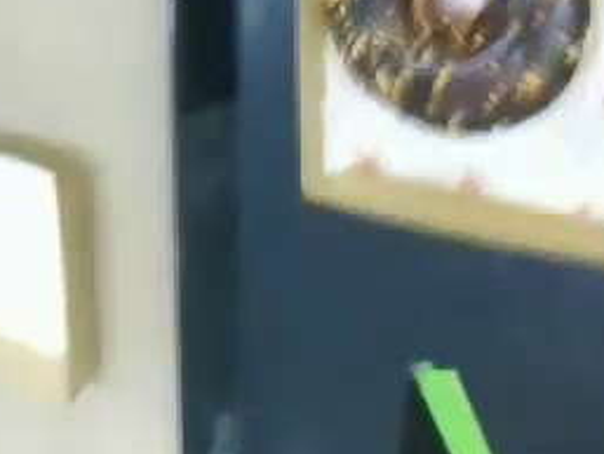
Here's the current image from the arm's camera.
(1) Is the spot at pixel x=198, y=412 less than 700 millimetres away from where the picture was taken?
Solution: yes
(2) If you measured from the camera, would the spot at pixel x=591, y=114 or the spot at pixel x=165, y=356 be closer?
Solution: the spot at pixel x=591, y=114
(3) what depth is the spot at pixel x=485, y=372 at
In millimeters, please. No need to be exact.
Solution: about 338 millimetres
